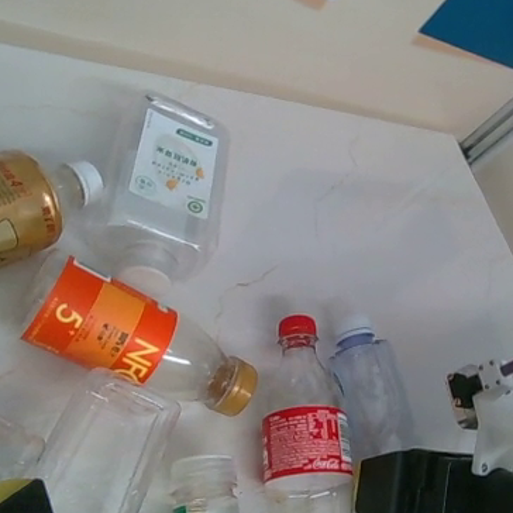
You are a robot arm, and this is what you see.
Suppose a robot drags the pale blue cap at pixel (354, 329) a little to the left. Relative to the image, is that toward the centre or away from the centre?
Toward the centre
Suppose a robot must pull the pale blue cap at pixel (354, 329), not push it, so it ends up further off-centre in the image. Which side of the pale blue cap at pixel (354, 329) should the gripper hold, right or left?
Right
